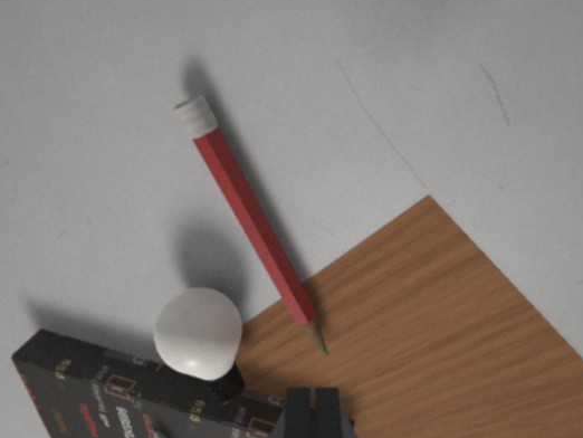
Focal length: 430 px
The range offset of the surface at (146,268) beyond the bulb near (202,340) is 3.6 centimeters.
Seen from the camera, the pencil near (248,212) lies at a depth of 15.7 centimeters.
The surface at (244,311) is more remote from the camera than the surface at (196,354) by 3.0 centimeters.
Between the surface at (451,368) and the book near (122,410), the greater distance from the camera belongs to the book near (122,410).
The surface at (564,162) is at a depth of 12.4 centimeters.
From the viewpoint of this photo, the surface at (577,262) is 13.7 centimeters away.
From where the picture was taken, the surface at (86,356) is about 24.6 centimeters away.
The direct distance between the pencil near (248,212) and the surface at (564,162) works out to 10.3 centimeters.
